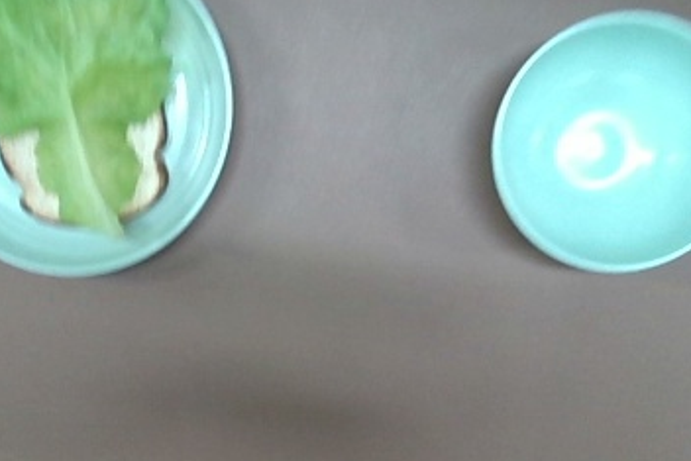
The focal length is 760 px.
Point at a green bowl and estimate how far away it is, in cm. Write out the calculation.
Location: (625, 136)
Opposite edges: (625, 12), (625, 271)
Size in pixels = 271 − 12 = 259 px
Real size ≈ 13.6 cm
Distance = focal length × real size ÷ size in pixels = 760 × 13.6 ÷ 259 = 39.9 cm
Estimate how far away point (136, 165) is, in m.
0.448
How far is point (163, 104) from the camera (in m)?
0.458
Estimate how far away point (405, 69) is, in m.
0.454
